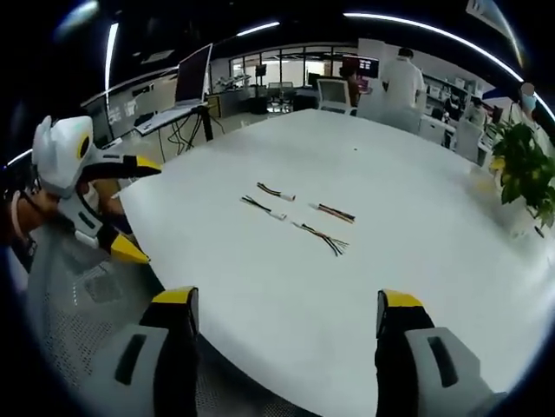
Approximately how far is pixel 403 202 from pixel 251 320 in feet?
1.159

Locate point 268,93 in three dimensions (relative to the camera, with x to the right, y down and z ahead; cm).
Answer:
(-44.2, -353.3, 467.0)

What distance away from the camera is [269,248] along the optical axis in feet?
0.842

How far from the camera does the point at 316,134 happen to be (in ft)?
2.112

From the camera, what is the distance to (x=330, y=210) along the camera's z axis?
1.025ft

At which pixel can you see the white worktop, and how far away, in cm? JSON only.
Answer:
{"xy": [416, 261], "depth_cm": 21.8}

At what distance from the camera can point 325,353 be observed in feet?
0.473

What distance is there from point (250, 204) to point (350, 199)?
19.1 cm

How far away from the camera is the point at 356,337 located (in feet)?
0.502

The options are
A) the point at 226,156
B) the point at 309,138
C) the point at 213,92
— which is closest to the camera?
the point at 226,156

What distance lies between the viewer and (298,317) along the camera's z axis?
17.9 centimetres

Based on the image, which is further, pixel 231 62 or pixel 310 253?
pixel 231 62

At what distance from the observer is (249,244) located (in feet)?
0.858

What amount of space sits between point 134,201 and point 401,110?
55.60 inches

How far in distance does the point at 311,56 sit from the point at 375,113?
17.310 ft

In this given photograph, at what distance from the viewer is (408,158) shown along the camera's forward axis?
50.7cm

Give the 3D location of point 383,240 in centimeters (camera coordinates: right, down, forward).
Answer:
(15.9, 4.6, 25.6)

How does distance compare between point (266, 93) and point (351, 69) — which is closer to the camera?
point (351, 69)
